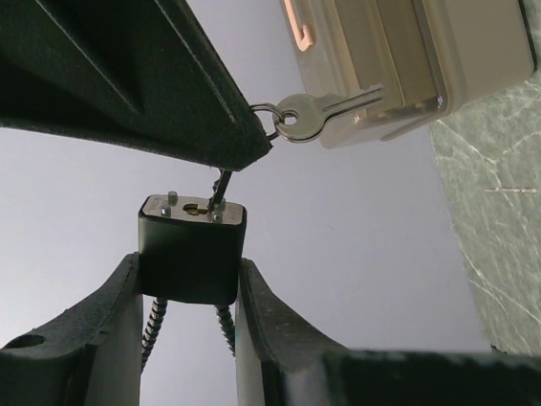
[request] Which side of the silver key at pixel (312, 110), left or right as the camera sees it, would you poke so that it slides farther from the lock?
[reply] left
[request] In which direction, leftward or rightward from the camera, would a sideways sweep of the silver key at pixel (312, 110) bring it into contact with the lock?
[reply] leftward
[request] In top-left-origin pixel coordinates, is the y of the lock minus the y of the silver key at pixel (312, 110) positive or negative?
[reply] positive
